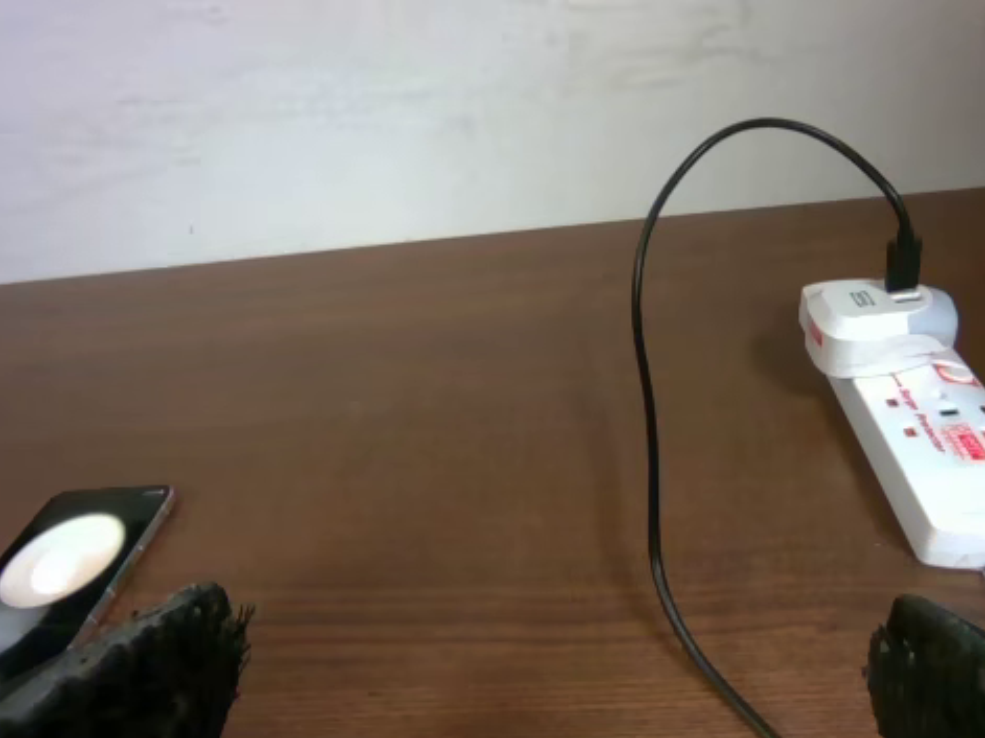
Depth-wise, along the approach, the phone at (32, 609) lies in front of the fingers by 16.0 centimeters.
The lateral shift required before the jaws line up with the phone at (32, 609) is 24.3 centimeters to the left.
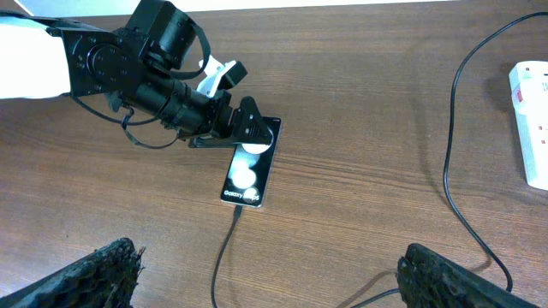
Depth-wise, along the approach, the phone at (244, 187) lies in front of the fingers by 31.7 centimeters.
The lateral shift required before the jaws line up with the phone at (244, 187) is 4.6 centimeters to the left.
